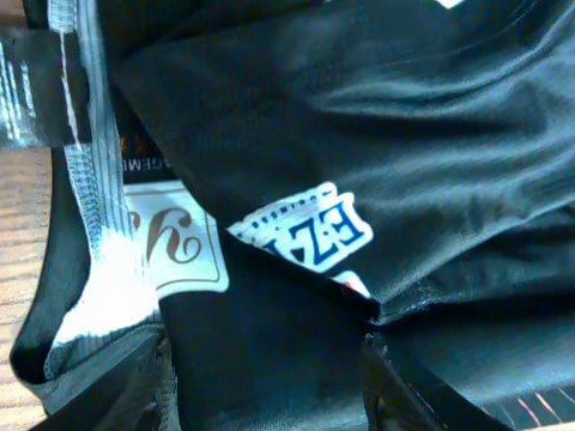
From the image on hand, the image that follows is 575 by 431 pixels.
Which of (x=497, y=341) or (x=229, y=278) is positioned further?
(x=497, y=341)

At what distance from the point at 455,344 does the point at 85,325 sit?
0.407 feet

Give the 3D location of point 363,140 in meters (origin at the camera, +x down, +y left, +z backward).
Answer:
(-0.023, -0.023, -0.119)

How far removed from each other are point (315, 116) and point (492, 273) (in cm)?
8.5

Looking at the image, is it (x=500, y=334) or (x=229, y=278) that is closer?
(x=229, y=278)

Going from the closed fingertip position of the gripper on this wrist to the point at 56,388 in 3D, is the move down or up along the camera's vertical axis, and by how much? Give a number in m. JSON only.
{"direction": "down", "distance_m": 0.023}

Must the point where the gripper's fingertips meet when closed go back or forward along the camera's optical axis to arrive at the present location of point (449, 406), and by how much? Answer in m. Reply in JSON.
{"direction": "back", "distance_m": 0.035}

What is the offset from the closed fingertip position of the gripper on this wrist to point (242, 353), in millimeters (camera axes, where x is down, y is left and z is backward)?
(8, 8, -21)

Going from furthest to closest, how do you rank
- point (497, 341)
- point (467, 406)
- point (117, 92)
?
1. point (497, 341)
2. point (117, 92)
3. point (467, 406)

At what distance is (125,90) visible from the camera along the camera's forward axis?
0.352ft

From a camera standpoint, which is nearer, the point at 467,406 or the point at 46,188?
the point at 467,406

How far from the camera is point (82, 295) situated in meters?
0.12

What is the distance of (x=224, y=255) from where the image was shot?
0.12 meters

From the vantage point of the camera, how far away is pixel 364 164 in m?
0.12

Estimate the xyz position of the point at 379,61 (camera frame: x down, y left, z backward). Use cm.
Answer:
(-4.6, -2.7, -11.7)

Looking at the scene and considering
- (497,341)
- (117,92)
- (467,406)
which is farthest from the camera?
(497,341)

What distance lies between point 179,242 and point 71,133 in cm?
4.3

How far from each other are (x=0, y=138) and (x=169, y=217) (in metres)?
0.05

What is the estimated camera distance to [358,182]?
4.66 inches

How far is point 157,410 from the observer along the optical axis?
0.08m

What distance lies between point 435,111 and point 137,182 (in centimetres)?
9.5

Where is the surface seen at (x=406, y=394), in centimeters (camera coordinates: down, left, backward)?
(3.0, -2.0, -6.6)

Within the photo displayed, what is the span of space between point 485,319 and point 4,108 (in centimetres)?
16.4

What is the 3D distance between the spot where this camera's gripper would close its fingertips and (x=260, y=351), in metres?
0.02

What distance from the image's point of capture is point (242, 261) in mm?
118

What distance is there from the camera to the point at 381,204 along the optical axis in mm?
122

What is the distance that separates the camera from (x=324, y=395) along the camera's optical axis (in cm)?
11.7
